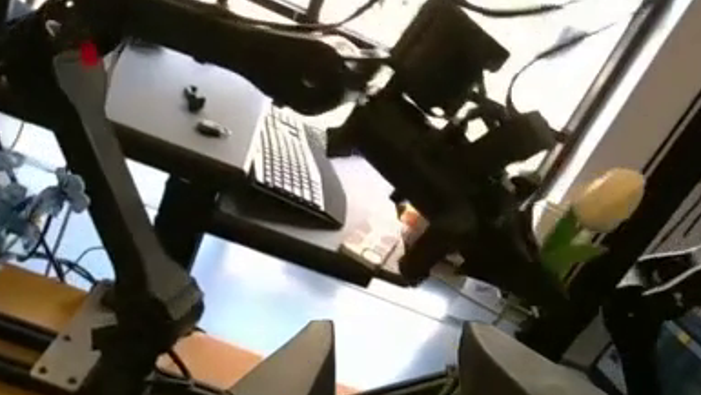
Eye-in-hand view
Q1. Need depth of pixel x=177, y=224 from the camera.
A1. about 93.0 cm

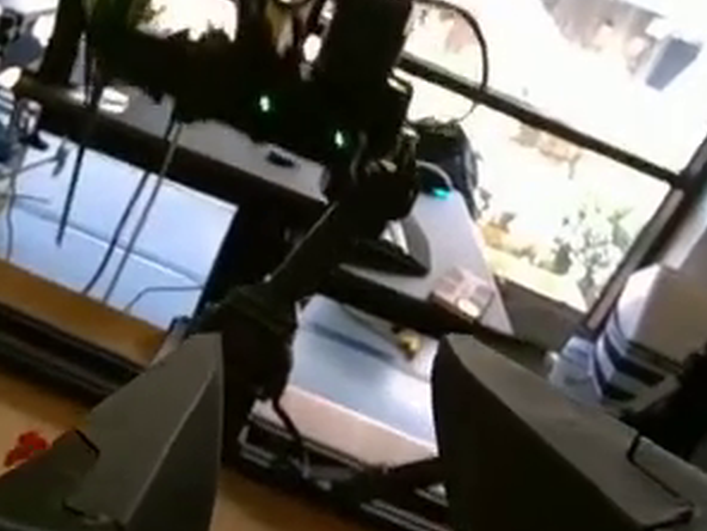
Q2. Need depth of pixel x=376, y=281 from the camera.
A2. about 108.6 cm

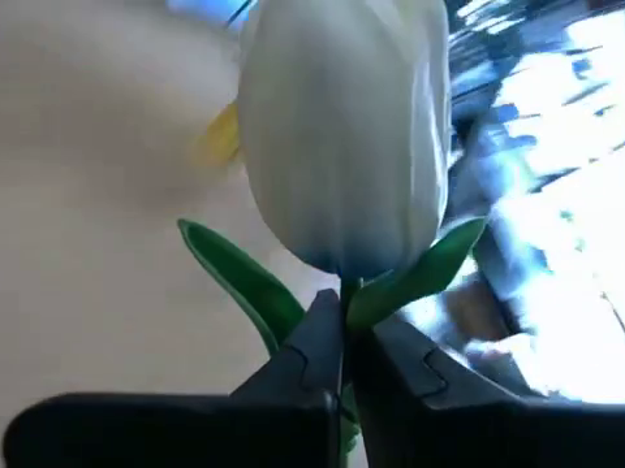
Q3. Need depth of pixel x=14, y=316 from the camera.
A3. about 23.4 cm

